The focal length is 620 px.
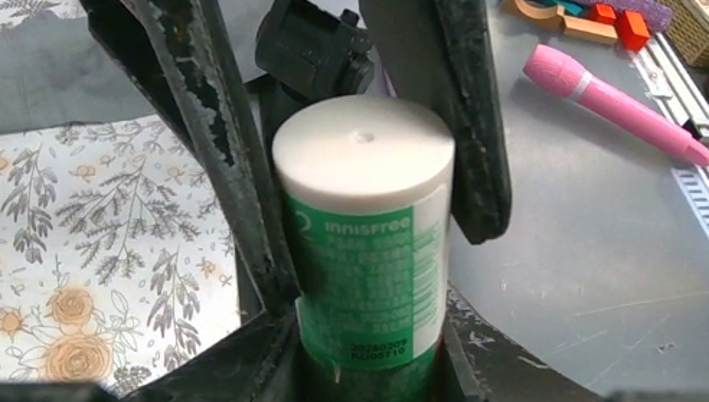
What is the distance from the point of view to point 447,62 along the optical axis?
3.09 inches

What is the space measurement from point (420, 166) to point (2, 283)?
440mm

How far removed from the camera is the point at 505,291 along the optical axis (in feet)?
1.733

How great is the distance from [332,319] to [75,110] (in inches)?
19.86

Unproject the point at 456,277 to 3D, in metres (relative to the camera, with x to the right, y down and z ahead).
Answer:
(0.087, 0.065, 0.525)

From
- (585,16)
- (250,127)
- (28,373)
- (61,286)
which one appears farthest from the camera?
(585,16)

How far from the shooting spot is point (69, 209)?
1.577ft

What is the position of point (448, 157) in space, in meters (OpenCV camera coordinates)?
(0.012, -0.006, 0.080)

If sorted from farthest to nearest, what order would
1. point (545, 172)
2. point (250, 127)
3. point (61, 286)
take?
point (545, 172), point (61, 286), point (250, 127)

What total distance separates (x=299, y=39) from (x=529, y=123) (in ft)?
1.051

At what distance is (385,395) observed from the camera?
98 mm

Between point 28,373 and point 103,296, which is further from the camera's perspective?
point 103,296

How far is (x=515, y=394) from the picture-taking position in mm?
76

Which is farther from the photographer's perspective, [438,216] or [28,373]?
[28,373]

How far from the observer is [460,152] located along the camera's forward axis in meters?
0.081

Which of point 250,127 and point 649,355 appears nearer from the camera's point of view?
point 250,127

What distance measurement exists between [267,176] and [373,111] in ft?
0.059

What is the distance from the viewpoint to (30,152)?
50.3 centimetres

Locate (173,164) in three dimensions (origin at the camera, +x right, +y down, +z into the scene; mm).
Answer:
(-152, -30, 528)

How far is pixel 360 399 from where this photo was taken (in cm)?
9.8

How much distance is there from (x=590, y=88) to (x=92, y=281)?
1.754ft

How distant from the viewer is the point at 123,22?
0.117 meters

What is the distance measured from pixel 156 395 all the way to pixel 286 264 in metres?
0.022
